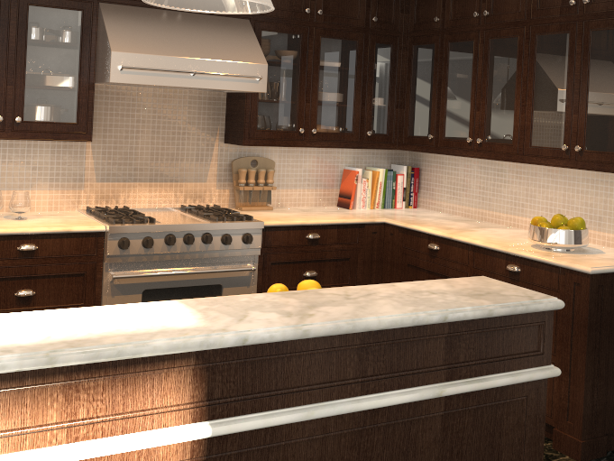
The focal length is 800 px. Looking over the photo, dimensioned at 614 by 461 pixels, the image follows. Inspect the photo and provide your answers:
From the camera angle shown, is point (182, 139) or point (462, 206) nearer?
point (182, 139)

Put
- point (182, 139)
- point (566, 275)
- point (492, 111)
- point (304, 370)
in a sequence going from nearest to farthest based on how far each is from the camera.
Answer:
point (304, 370) → point (566, 275) → point (492, 111) → point (182, 139)

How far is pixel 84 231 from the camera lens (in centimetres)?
424

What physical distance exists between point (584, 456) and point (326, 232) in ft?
6.35

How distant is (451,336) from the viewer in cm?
205

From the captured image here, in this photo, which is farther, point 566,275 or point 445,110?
point 445,110

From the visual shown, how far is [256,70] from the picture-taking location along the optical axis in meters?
4.60

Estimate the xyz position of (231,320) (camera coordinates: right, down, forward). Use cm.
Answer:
(-17, 20, 181)

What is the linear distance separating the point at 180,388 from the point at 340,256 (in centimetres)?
341

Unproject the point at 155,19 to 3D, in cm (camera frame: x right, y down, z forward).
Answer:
(-87, -121, 449)

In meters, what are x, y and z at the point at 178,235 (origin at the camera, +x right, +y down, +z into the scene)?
(-0.71, 0.03, 4.47)

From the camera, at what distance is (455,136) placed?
502cm

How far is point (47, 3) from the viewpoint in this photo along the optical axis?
4.26 m

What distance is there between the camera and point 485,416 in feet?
7.02

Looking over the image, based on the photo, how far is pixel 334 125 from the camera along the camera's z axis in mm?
5271

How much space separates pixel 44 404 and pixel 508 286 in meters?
1.31

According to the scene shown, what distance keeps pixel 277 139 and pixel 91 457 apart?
361 cm

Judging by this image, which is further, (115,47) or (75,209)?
(75,209)

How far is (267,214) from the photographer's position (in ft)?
16.7

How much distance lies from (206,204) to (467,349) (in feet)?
11.0

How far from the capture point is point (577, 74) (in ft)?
13.5

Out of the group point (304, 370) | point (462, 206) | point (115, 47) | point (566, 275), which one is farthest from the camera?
point (462, 206)

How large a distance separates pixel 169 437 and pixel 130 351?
205 millimetres
